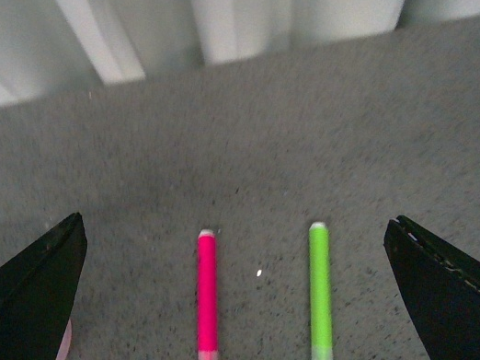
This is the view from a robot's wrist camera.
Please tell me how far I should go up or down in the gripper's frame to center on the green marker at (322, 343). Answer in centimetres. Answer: 20 cm down
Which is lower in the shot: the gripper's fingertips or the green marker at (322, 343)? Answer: the green marker at (322, 343)
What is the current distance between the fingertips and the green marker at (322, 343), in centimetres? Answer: about 23 cm
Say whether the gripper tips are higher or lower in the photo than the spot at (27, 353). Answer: higher
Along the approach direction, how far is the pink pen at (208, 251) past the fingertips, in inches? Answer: about 6 in
